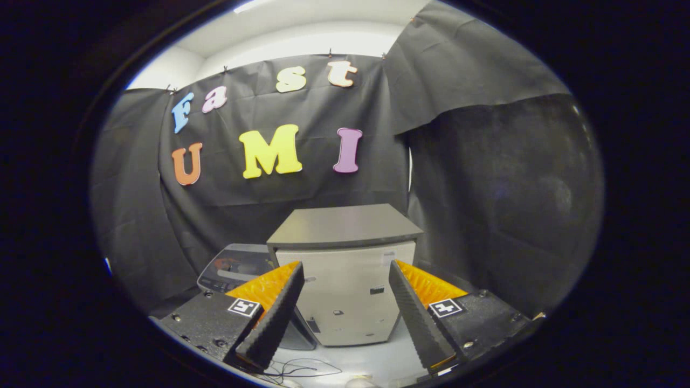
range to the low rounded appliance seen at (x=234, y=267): 55.2 centimeters
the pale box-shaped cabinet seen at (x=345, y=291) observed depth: 39.1 centimeters
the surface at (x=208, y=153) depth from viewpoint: 78.8 centimeters
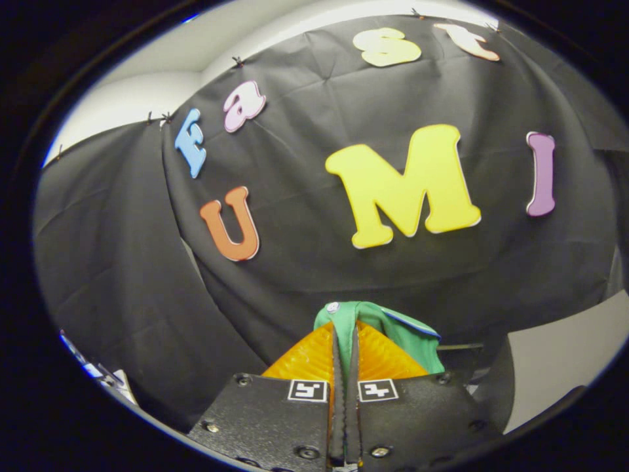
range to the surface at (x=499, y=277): 44.7 centimeters
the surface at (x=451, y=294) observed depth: 53.0 centimeters
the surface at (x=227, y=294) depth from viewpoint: 93.7 centimeters
